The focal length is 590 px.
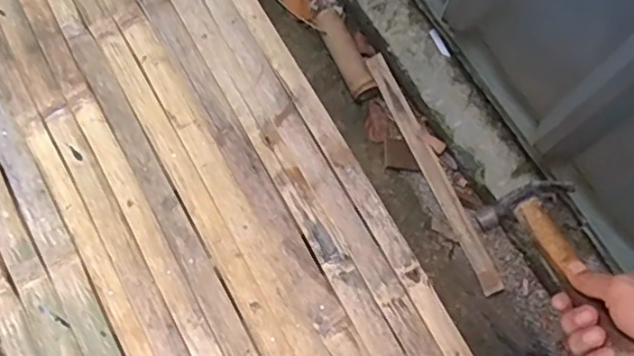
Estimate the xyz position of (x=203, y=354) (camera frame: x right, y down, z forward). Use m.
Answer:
(-0.105, 0.163, 0.546)

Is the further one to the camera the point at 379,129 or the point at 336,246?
the point at 379,129

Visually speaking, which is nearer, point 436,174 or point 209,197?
point 209,197

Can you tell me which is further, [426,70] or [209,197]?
[426,70]

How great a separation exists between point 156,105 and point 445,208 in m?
0.595

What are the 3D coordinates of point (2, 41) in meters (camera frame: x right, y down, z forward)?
(-0.337, -0.146, 0.635)

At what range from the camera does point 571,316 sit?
17.46 inches

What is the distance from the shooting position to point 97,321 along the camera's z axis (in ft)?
1.818

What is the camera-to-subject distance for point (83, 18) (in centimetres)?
64.6

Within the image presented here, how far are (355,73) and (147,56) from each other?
1.699 feet

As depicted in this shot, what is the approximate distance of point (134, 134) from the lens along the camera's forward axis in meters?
0.608

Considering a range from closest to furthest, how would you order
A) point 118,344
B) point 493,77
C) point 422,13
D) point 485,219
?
point 118,344, point 485,219, point 493,77, point 422,13

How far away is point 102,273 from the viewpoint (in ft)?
1.857

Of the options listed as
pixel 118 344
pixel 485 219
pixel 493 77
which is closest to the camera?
pixel 118 344

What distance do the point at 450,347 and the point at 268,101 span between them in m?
0.304

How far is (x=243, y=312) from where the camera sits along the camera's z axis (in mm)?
559

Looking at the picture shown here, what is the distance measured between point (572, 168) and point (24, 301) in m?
0.745

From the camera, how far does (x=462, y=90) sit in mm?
1031

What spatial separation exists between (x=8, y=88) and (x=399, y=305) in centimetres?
45.8

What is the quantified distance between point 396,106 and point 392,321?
0.602 metres

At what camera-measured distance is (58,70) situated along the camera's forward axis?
62.7cm

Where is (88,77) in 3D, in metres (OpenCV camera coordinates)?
(-0.241, -0.107, 0.627)

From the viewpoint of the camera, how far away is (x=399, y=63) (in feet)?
3.505
